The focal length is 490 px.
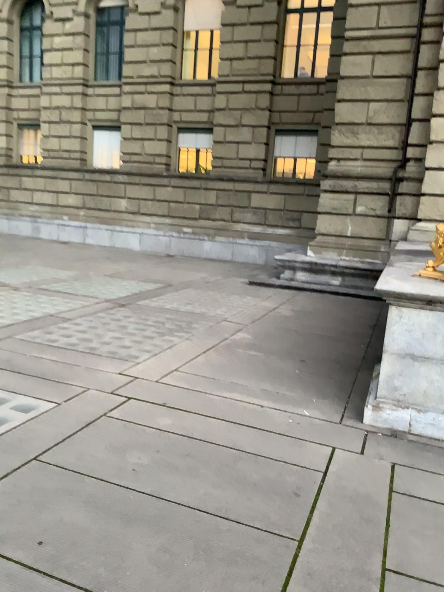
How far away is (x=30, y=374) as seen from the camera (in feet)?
14.5

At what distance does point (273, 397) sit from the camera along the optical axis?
14.5 feet

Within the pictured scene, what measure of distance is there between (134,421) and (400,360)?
7.02ft

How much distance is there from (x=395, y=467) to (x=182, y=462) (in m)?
1.44

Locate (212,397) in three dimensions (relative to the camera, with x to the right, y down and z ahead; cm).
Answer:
(-7, 95, 430)

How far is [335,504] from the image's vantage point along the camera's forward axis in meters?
2.81

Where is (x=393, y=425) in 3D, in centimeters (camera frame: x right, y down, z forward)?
(136, 108, 388)

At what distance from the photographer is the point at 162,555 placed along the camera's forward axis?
90.1 inches

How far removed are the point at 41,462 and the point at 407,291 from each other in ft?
9.43

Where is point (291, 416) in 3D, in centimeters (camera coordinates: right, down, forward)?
(58, 104, 402)

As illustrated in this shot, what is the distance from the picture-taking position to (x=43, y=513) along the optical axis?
252 cm

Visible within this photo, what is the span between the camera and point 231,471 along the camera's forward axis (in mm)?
3088

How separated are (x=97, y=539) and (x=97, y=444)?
96 centimetres

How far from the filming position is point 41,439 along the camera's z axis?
3.28 meters

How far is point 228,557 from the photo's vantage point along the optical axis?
230cm

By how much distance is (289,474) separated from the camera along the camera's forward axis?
3.11 m
